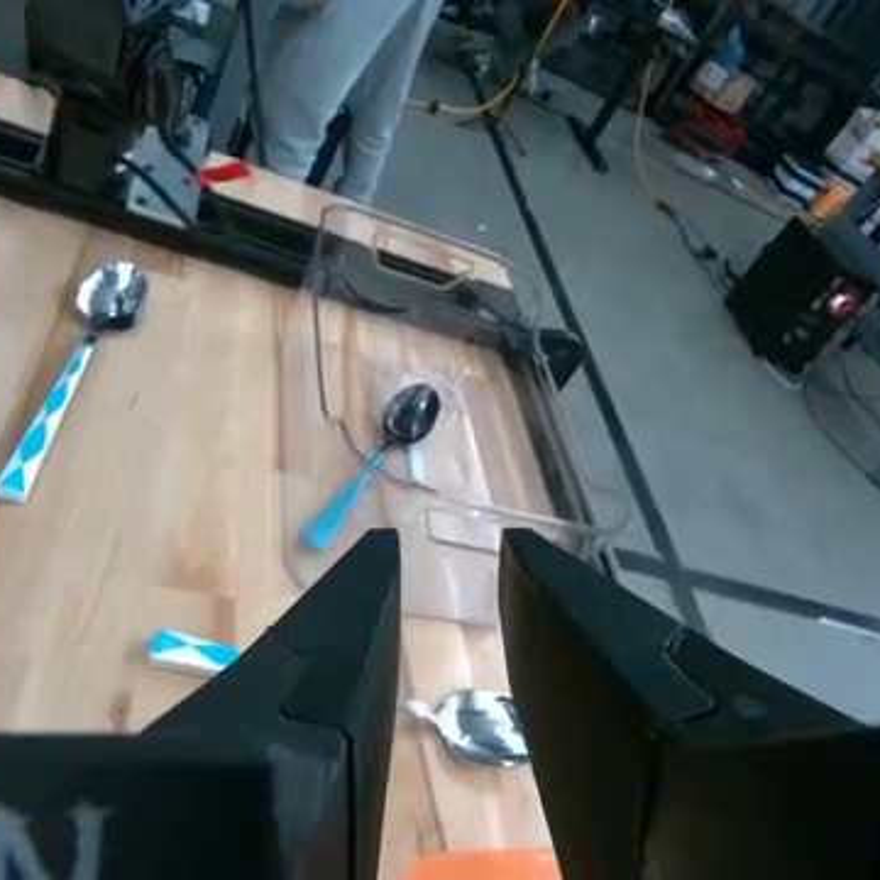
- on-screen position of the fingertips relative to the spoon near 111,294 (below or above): below
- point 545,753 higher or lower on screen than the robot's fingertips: lower
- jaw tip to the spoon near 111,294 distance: 17 inches
